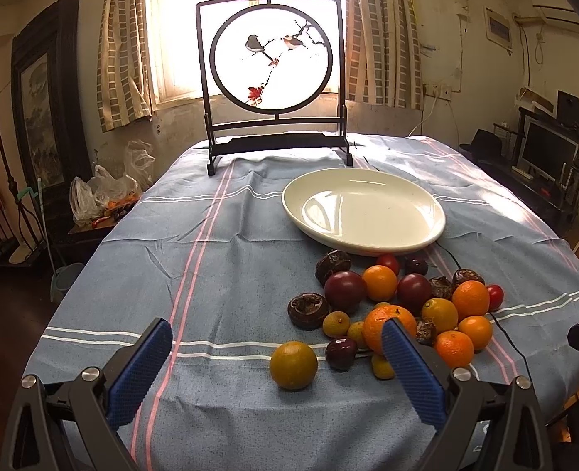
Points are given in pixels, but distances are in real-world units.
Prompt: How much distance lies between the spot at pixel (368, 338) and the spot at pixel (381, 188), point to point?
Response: 33.6 cm.

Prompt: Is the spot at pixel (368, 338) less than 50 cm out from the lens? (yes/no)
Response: Yes.

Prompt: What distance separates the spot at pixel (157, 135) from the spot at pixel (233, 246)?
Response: 125.5 cm.

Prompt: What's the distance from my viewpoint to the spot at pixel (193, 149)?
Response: 73.2 cm.

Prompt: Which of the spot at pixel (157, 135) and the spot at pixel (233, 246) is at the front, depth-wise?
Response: The spot at pixel (233, 246).

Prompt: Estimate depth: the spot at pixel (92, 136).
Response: 113.5 cm.

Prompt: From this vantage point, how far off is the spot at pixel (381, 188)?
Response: 45.3 cm.

